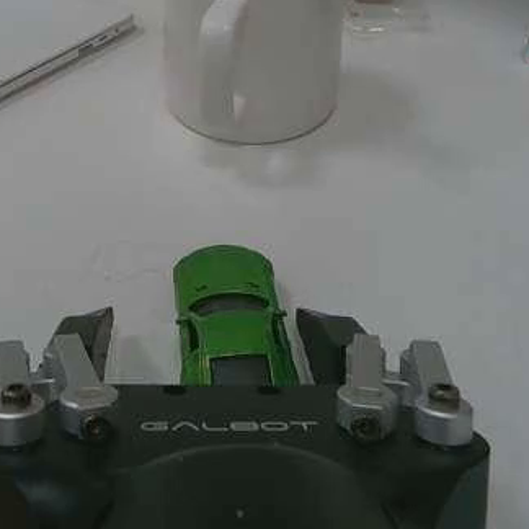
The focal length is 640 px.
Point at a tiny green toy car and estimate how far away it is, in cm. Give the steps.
Position in the image: (232, 317)
Edges: (177, 321), (282, 313)
Size in the image = sqrt((282 - 177)**2 + (321 - 313)**2) = 105 px
Actual size ~ 3.5 cm
Distance = focal length * actual size / size in the image = 640 * 3.5 / 105 = 21.3 cm
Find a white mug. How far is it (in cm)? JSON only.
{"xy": [253, 10], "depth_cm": 26.8}
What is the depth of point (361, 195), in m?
0.28
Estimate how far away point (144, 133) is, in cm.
32.2
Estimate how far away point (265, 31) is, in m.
0.27
